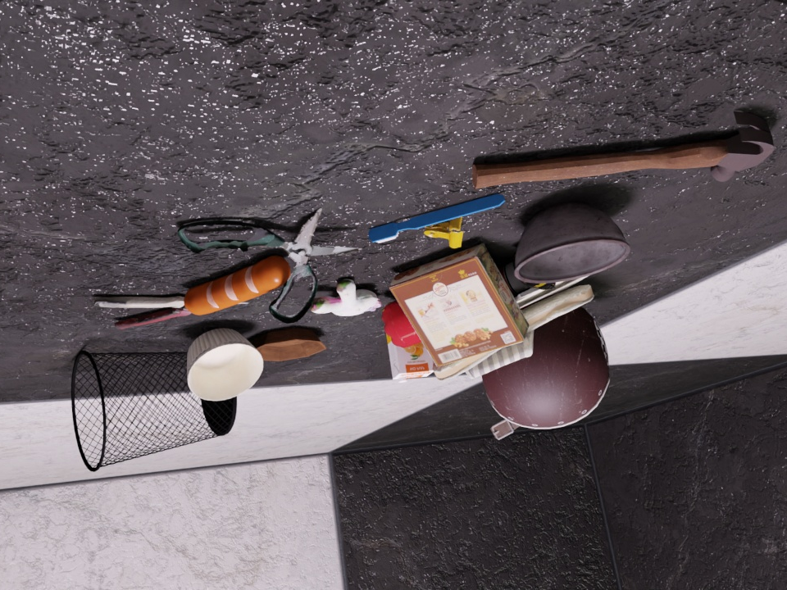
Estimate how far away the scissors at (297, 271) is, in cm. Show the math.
Edges: (179, 221), (300, 319)
Actual size across the view: about 17.9 cm
Apparent size = sqrt((300 - 179)^2 + (319 - 221)^2) = 156 px
Focal length: about 750 px
Depth = focal length * actual size / apparent size = 750 * 17.9 / 156 = 86.1 cm
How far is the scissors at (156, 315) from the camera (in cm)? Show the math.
Edges: (95, 303), (185, 302)
Actual size across the view: about 12.1 cm
Apparent size = sqrt((185 - 95)^2 + (303 - 302)^2) = 90 px
Depth = focal length * actual size / apparent size = 750 * 12.1 / 90 = 100.8 cm
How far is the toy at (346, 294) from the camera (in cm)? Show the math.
Edges: (312, 305), (382, 305)
Actual size across the view: about 10.0 cm
Apparent size = 382 - 312 = 70 px
Depth = focal length * actual size / apparent size = 750 * 10.0 / 70 = 107.1 cm
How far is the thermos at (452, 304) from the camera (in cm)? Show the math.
Edges: (433, 271), (482, 351)
Actual size across the view: about 13.8 cm
Apparent size = sqrt((482 - 433)^2 + (351 - 271)^2) = 94 px
Depth = focal length * actual size / apparent size = 750 * 13.8 / 94 = 110.1 cm
